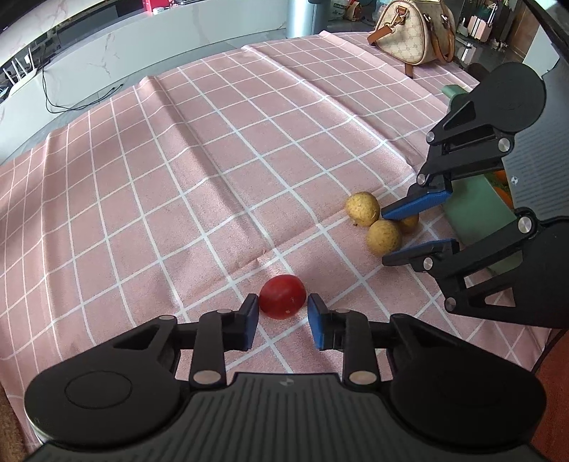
In this image, the depth of the small red round fruit at (282, 296) is roughly 15.2 cm.
In this image, the depth of the patterned handbag at (414, 30) is roughly 29.7 cm.
In this image, the depth of the pink checked cloth at (213, 160) is roughly 22.5 cm.
In this image, the depth of point (408, 170) is roughly 22.5 cm.
In this image, the depth of the green container at (473, 210) is roughly 15.2 cm.
In this image, the depth of point (330, 227) is roughly 19.7 cm.
The direct distance between point (330, 227) and the patterned handbag at (414, 30) works out to 39.1 cm.
